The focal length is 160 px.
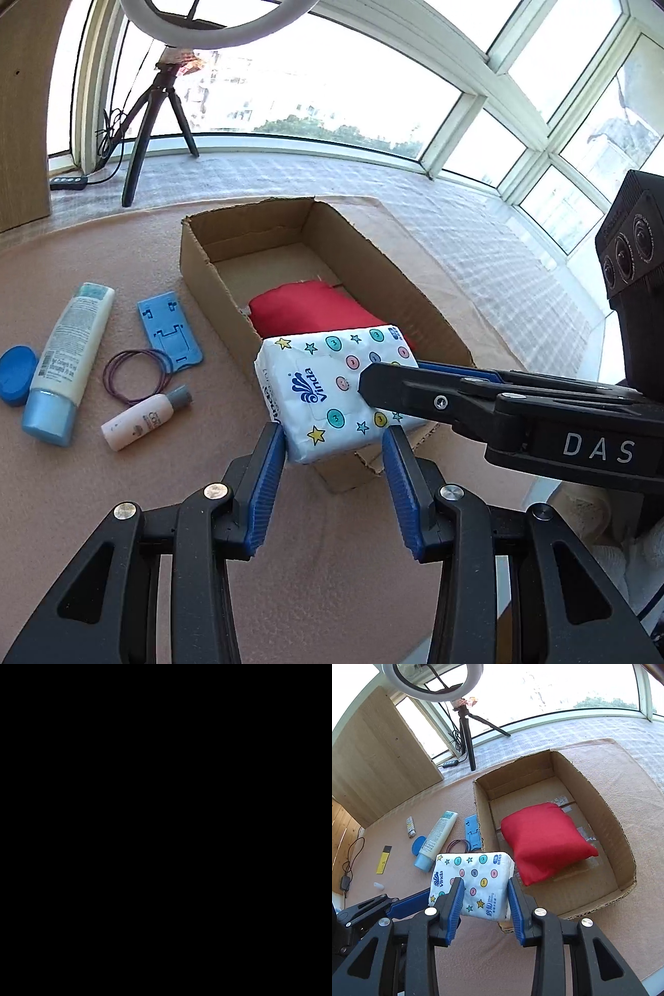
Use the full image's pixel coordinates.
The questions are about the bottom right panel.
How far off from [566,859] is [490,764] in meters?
0.342

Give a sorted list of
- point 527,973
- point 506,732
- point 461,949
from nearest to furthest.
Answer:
point 527,973 < point 461,949 < point 506,732

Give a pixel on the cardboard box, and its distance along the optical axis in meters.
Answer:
(609, 815), 0.165 meters

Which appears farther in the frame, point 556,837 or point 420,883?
point 420,883

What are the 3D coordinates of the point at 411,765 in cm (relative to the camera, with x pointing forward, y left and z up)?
(41.9, 27.0, 21.2)

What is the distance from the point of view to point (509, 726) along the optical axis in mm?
482

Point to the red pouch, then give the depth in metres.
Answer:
(545, 840), 0.187 metres

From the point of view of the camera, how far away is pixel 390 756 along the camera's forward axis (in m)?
0.380

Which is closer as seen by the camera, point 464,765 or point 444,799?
point 444,799

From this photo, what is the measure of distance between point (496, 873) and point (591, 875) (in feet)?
0.496

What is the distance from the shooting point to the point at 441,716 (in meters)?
0.391

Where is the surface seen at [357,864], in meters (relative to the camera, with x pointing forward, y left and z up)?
(0.472, 0.609, -0.137)

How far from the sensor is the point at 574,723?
0.402 m

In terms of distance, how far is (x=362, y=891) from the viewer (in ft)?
1.200

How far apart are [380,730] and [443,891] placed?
51.3 centimetres

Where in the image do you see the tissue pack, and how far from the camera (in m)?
(474,885), 0.116 m

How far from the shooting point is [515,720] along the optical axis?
18.65 inches

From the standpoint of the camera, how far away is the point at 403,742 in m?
0.358

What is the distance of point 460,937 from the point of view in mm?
206

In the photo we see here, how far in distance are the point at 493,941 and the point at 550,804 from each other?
0.223 meters
